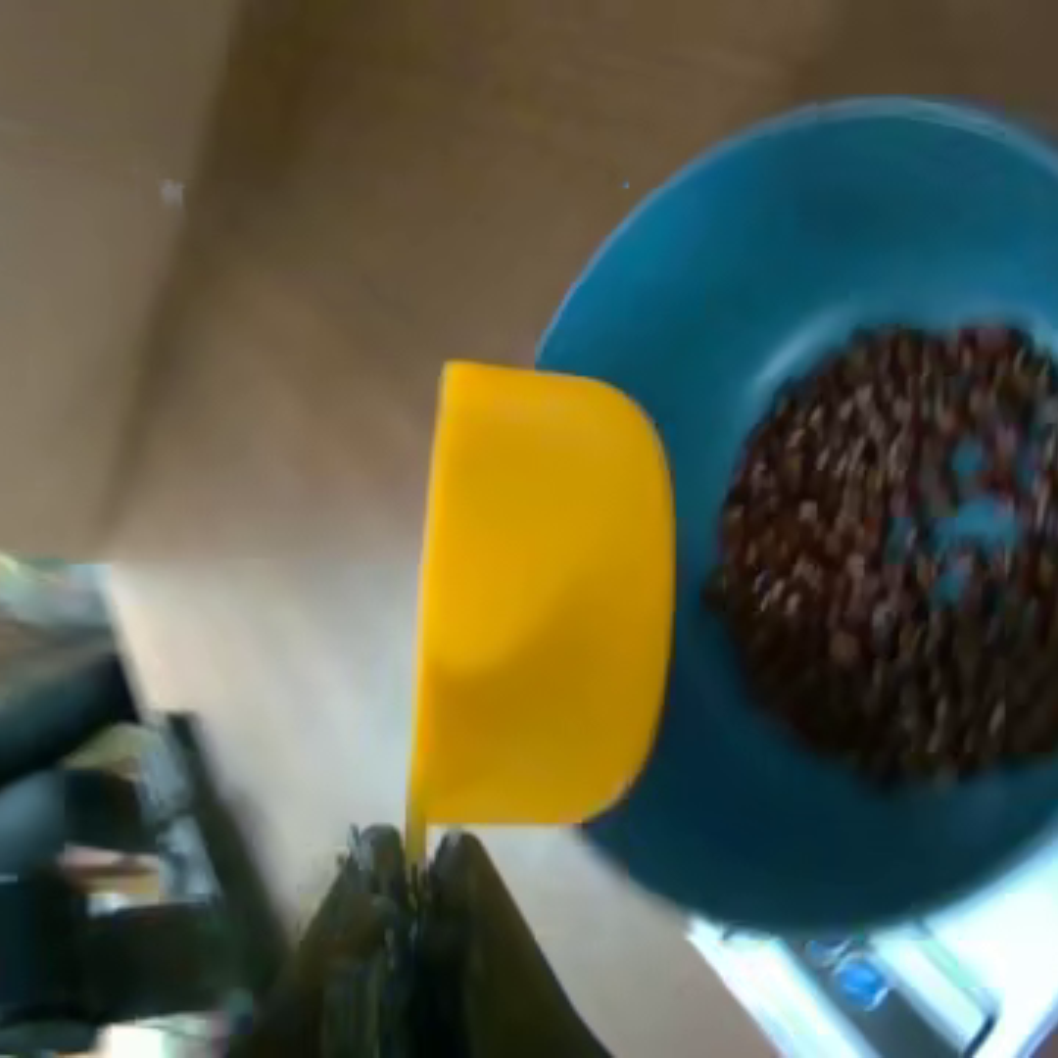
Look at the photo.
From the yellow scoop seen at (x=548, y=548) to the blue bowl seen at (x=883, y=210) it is 16.3 cm.
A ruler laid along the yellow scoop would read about 4.9 cm.
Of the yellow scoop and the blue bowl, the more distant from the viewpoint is the blue bowl.
